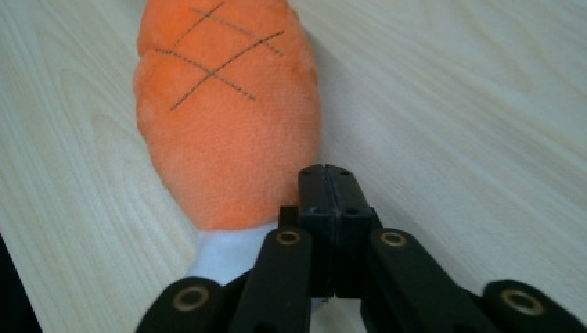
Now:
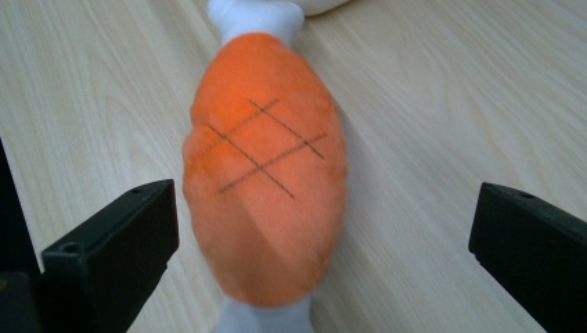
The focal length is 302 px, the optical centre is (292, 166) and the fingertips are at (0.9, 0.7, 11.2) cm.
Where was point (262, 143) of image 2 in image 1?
[210, 47]
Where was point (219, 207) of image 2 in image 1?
[172, 126]
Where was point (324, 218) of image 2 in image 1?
[293, 118]
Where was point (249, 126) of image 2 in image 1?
[194, 34]
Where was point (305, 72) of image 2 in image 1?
out of view
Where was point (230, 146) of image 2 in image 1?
[176, 59]
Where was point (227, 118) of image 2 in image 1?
[170, 32]
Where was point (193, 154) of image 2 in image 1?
[141, 82]
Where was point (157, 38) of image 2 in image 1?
[106, 3]
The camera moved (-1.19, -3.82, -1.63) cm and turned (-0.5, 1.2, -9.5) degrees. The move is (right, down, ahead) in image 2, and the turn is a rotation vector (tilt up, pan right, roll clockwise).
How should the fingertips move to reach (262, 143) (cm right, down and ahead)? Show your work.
Same point in image 1: (210, 47)
Lens distortion: small
Corrected for the turn = (210, 47) rotated by (0.5, -1.2, 9.5) degrees = (224, 31)
Shift in y = 31 - 143 = -112 px
Pixels from centre = 31 - 166 = -135 px
Depth = (focal length × move down - pixels from centre × move ahead) / shift = (302 × (-3.82) - (-135) × (-1.63)) / (-112) = (-1153.64 - 220.05) / (-112) = -1373.69 / (-112) = 12.3 cm
Right of the camera = (x - centre x) × depth / focal length = (262 - 292) × 12.3 / 302 = -1.2 cm
Down from the camera = (y - centre y) × depth / focal length = (143 - 166) × 12.3 / 302 = -0.9 cm
From the fingertips = (right, down, depth) - fingertips = (-1.2, -0.9, 12.3) - (0.9, 0.7, 11.2) = (-2.1, -1.6, 1.1) cm
Between the fingers? maybe
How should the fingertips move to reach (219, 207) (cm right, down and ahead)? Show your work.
Same point in image 1: (172, 126)
Lens distortion: small
Corrected for the turn = (172, 126) rotated by (0.5, -1.2, 9.5) degrees = (173, 103)
Shift in y = 103 - 207 = -104 px
Pixels from centre = 103 - 166 = -63 px
Depth = (focal length × move down - pixels from centre × move ahead) / shift = (302 × (-3.82) - (-63) × (-1.63)) / (-104) = (-1153.64 - 102.69) / (-104) = -1256.33 / (-104) = 12.1 cm
Right of the camera = (x - centre x) × depth / focal length = (219 - 292) × 12.1 / 302 = -2.9 cm
Down from the camera = (y - centre y) × depth / focal length = (207 - 166) × 12.1 / 302 = 1.6 cm
From the fingertips = (right, down, depth) - fingertips = (-2.9, 1.6, 12.1) - (0.9, 0.7, 11.2) = (-3.8, 0.9, 0.9) cm
Between the fingers? maybe
